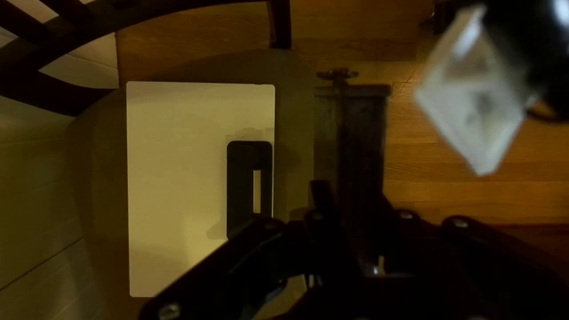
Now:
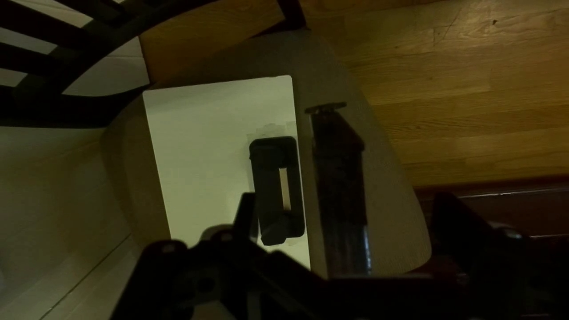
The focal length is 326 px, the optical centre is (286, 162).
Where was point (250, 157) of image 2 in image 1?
[226, 157]
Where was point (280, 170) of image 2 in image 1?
[254, 171]
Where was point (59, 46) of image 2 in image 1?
[59, 16]
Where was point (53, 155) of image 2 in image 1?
[8, 141]
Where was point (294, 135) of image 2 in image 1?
[271, 141]
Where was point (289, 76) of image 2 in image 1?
[273, 86]
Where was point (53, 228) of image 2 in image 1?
out of view
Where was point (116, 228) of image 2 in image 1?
[58, 235]
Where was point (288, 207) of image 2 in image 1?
[257, 210]
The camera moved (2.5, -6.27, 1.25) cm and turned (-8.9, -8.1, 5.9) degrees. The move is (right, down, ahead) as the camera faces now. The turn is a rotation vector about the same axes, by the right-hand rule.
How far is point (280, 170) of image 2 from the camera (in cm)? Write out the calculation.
Same point in image 1: (254, 171)
Lens distortion: small
Corrected for the turn = (254, 171) rotated by (8.9, 8.1, -5.9) degrees = (299, 121)
Parallax in y = 121 - 170 = -49 px
Pixels from centre = 121 - 162 = -41 px
Depth = (focal length * move down - pixels from centre * move ahead) / parallax = (326 * (-6.27) - (-41) * 1.25) / (-49) = (-2044.02 - (-51.25)) / (-49) = -1992.77 / (-49) = 40.7 cm
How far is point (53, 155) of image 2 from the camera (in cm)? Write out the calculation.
Same point in image 1: (8, 141)
Lens distortion: small
Corrected for the turn = (8, 141) rotated by (8.9, 8.1, -5.9) degrees = (73, 118)
Parallax in y = 118 - 155 = -37 px
Pixels from centre = 118 - 162 = -44 px
Depth = (focal length * move down - pixels from centre * move ahead) / parallax = (326 * (-6.27) - (-44) * 1.25) / (-37) = (-2044.02 - (-55)) / (-37) = -1989.02 / (-37) = 53.8 cm
